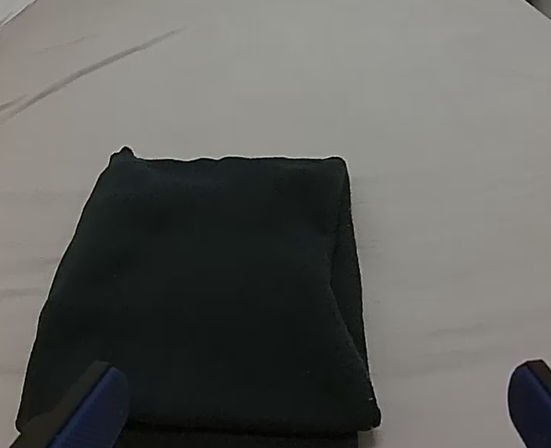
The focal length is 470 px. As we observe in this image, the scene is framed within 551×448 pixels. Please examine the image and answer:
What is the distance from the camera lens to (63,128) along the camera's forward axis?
1.965 ft

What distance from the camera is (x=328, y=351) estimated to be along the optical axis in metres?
0.27

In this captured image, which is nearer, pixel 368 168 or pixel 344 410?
pixel 344 410

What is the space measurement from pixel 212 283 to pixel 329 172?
149 mm

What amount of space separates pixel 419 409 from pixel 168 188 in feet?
0.87

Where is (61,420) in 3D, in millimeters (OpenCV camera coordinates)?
(-47, 41, 87)

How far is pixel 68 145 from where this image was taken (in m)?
0.56

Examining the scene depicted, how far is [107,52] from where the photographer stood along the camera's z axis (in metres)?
0.80

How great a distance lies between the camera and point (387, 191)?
43.1cm

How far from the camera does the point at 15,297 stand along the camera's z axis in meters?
0.37

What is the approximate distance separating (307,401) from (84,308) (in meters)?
0.17

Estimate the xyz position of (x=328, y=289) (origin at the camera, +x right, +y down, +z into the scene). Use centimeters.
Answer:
(3.4, 4.2, 30.0)

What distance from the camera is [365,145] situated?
1.615 feet

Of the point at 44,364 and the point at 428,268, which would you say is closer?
the point at 44,364

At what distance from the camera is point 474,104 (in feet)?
1.79

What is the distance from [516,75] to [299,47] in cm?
34.3

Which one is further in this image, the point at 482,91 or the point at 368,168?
the point at 482,91

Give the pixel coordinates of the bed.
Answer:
(466, 159)
